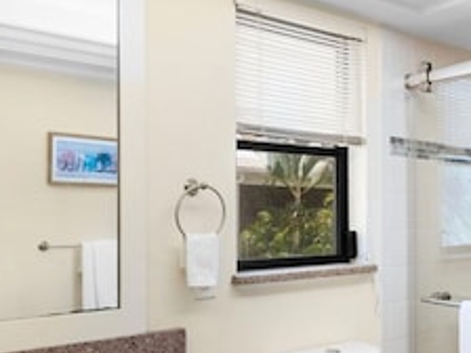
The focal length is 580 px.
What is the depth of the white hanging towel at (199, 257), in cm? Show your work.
Endpoints: (201, 233), (201, 289)
Actual size: about 16.6 cm
Size in pixels = 289 - 233 = 56 px
Distance from the camera = focal length * actual size / size in pixels = 580 * 16.6 / 56 = 171.9 cm
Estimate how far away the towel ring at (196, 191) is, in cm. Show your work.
Endpoints: (186, 179), (186, 237)
Actual size: about 17.9 cm
Size in pixels = 237 - 179 = 58 px
Distance from the camera = focal length * actual size / size in pixels = 580 * 17.9 / 58 = 179.0 cm
